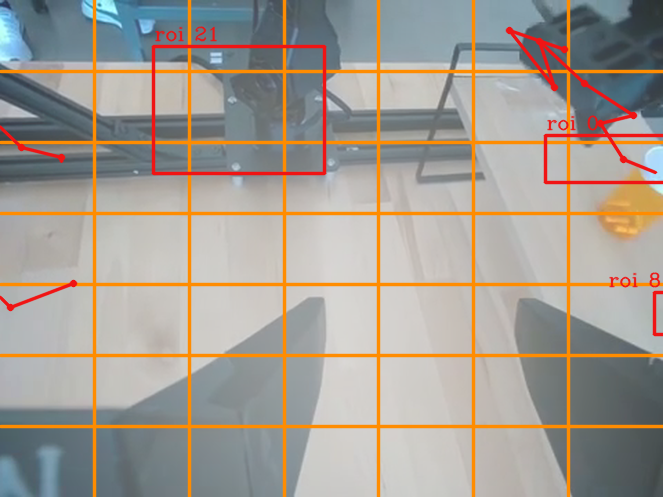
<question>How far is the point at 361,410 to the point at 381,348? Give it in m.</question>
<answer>0.063 m</answer>
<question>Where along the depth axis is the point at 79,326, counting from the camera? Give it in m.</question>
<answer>0.427 m</answer>
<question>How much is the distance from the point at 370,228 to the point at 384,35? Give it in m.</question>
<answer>1.866 m</answer>
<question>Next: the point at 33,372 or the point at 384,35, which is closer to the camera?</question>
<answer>the point at 33,372</answer>
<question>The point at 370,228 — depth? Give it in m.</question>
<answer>0.508 m</answer>
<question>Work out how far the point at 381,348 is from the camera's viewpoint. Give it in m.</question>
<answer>0.437 m</answer>
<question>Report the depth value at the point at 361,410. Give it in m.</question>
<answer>0.404 m</answer>
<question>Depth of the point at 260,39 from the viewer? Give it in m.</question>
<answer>0.412 m</answer>
